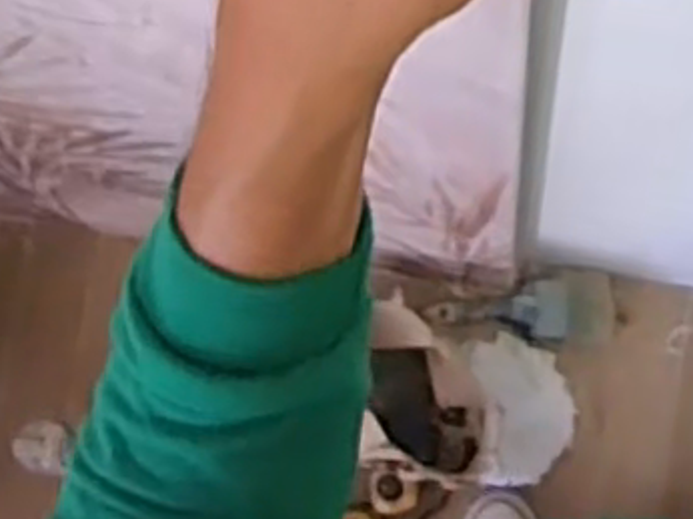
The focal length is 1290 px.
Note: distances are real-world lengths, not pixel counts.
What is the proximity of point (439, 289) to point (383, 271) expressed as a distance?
8.6 cm

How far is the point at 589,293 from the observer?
149.6 cm

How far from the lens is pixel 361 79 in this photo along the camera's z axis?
30.5 cm

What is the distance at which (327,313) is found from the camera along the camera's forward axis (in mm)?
376

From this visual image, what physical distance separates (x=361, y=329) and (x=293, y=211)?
6.7cm

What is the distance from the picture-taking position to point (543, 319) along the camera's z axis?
58.60 inches

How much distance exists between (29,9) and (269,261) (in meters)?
0.498

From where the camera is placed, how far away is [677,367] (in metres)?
1.473

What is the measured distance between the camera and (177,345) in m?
0.366

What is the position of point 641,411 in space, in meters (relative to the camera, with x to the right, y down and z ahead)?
(0.339, 0.175, 1.467)

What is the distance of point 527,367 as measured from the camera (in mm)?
1479

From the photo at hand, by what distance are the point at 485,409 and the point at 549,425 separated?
0.105 metres

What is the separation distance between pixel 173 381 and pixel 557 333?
1154 millimetres

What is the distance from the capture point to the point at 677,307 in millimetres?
1487

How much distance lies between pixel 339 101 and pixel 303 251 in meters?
0.054

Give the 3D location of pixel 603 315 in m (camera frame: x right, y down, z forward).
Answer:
(0.298, 0.065, 1.489)

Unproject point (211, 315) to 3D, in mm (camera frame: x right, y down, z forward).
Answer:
(-38, 16, 359)

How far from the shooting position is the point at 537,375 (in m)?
1.474
